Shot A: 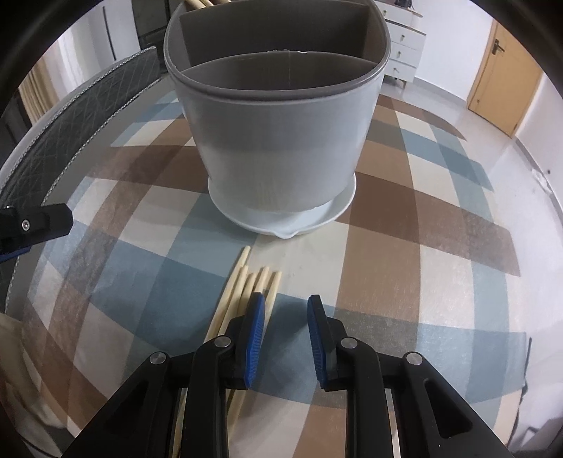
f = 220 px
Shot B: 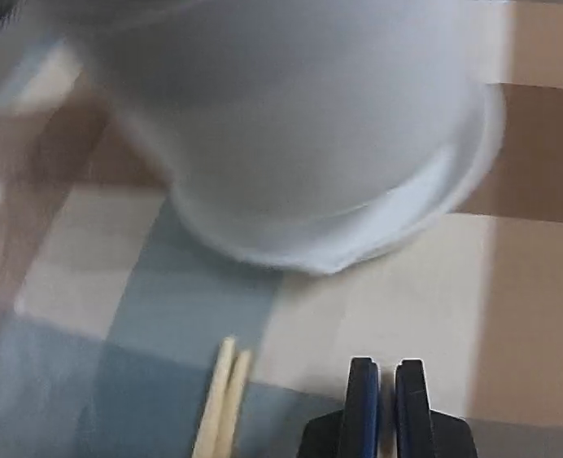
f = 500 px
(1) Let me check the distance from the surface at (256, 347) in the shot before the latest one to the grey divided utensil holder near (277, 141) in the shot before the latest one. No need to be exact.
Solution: 9 centimetres
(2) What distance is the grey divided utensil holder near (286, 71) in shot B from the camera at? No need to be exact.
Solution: 9 centimetres
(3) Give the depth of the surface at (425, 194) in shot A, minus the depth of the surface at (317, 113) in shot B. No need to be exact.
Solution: 8 centimetres
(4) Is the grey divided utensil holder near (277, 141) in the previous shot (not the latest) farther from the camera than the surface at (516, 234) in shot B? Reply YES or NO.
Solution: NO
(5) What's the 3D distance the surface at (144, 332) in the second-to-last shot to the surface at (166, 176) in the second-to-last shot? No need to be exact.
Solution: 15 centimetres
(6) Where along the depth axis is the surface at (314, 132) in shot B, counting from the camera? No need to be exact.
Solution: 10 centimetres
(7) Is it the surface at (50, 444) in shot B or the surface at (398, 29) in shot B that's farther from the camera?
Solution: The surface at (50, 444) in shot B
